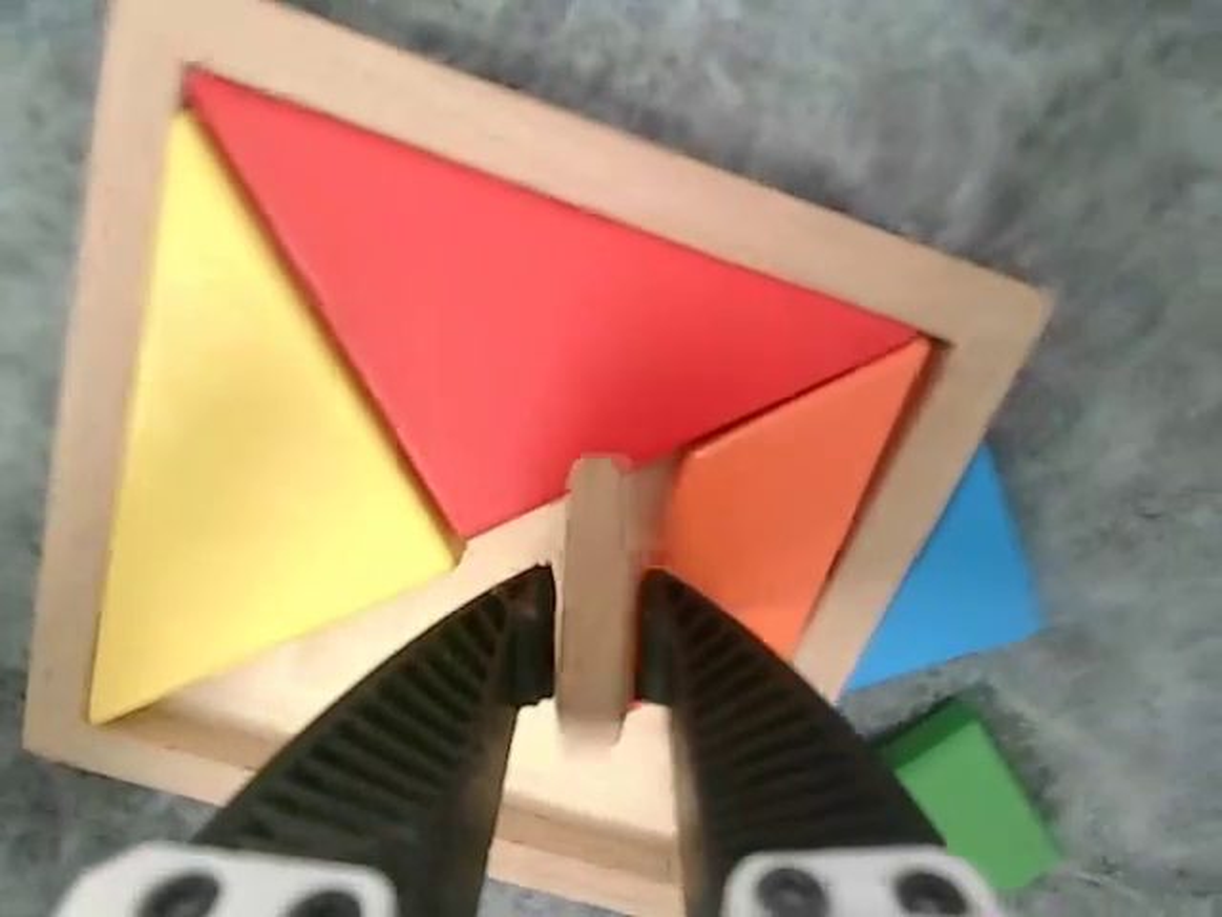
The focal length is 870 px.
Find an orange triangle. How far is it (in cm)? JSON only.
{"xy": [776, 497], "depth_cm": 12.2}
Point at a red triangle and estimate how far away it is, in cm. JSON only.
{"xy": [533, 304], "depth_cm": 11.4}
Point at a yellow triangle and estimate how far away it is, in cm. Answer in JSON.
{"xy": [231, 438], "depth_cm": 12.3}
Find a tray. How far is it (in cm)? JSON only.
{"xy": [571, 144], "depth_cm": 10.7}
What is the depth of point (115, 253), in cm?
11.4
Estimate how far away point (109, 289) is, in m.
0.116
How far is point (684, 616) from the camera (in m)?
0.114
